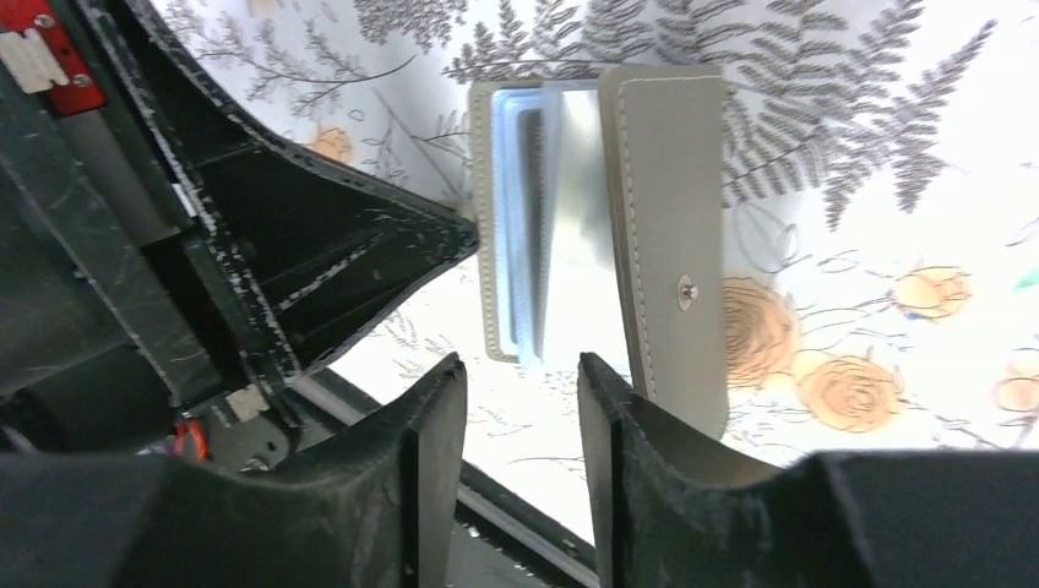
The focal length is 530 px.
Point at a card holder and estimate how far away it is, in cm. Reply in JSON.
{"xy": [654, 337], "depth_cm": 12.9}
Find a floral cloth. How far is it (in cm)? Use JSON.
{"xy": [877, 207], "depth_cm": 15.3}
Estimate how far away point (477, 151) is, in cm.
18.4
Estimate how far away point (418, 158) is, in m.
0.206
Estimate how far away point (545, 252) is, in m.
0.174
